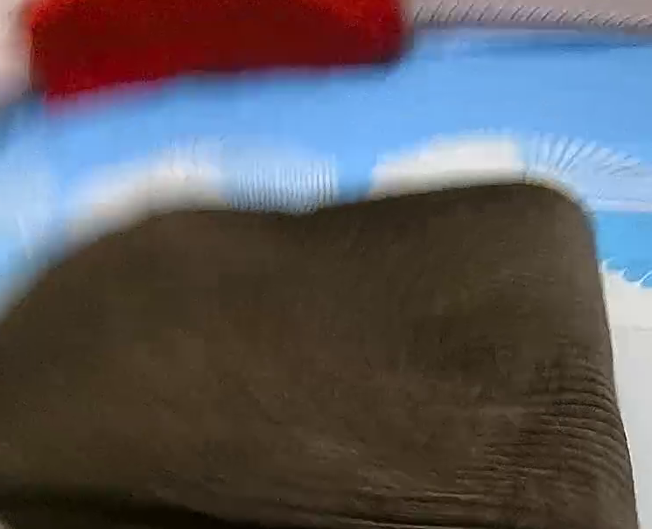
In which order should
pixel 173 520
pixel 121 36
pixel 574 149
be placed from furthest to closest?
pixel 121 36
pixel 574 149
pixel 173 520

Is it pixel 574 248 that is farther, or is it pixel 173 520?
pixel 574 248

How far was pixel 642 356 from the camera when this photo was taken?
0.334m

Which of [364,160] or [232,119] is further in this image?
[232,119]

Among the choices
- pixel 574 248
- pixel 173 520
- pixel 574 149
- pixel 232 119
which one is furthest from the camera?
pixel 232 119

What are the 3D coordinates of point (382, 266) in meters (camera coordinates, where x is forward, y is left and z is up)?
(0.354, -0.030, -0.001)

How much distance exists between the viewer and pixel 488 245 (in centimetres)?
34.6

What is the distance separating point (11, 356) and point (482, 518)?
8.71 inches

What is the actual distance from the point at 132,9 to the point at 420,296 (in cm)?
77.9

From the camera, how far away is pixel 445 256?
0.348 metres

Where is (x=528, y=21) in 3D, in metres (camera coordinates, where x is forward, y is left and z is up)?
(1.236, -0.382, 0.509)

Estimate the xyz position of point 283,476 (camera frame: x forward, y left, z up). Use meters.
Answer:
(0.217, 0.016, -0.071)

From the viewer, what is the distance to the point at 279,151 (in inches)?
26.68

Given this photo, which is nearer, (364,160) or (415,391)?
(415,391)

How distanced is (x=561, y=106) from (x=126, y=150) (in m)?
0.516

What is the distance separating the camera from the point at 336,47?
915 mm

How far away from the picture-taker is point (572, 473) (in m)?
0.202

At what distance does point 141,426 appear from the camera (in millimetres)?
250

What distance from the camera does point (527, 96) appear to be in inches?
30.48

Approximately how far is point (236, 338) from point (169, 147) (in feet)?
1.612

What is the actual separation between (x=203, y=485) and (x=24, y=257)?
425mm

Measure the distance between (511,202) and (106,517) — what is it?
0.912 ft

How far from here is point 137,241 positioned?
0.368 metres
